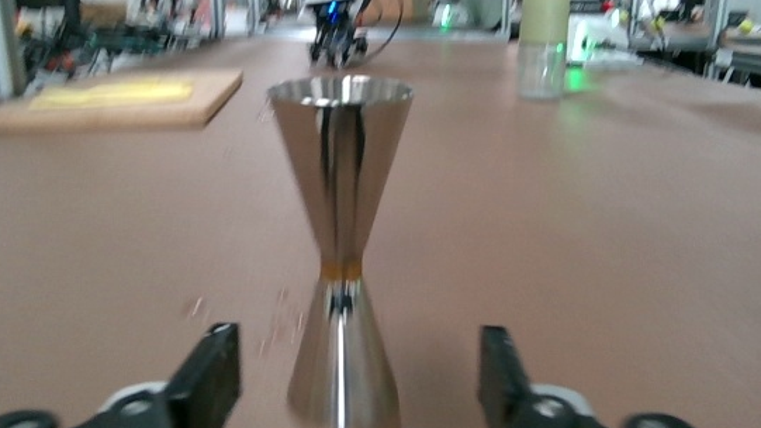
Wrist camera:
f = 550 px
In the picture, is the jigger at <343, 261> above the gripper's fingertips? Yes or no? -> Yes.
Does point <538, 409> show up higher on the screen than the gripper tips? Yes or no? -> No.
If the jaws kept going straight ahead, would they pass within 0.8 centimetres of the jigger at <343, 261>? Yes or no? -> No.
